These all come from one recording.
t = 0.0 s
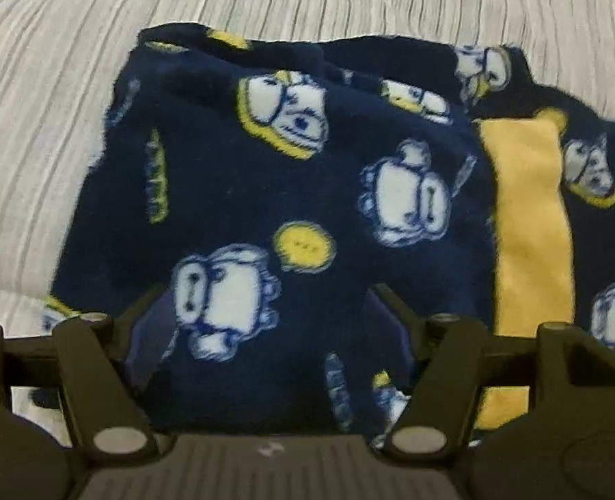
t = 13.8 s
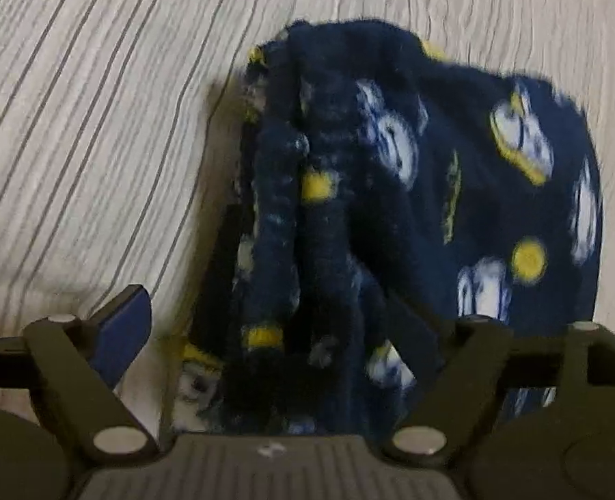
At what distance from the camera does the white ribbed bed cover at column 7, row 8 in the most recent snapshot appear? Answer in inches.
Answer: 7.0 inches
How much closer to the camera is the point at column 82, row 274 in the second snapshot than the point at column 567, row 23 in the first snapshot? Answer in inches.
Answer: 9.1 inches
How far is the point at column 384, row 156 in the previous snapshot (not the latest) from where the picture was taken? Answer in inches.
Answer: 11.2 inches
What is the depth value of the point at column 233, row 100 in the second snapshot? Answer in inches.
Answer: 10.0 inches
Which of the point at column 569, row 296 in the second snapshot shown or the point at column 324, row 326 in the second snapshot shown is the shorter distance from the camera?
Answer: the point at column 324, row 326 in the second snapshot shown
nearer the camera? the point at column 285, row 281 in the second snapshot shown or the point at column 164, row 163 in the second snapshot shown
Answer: the point at column 285, row 281 in the second snapshot shown
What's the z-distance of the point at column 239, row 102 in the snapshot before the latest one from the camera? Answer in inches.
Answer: 10.5 inches
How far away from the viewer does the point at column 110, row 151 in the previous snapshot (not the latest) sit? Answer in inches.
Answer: 10.1 inches
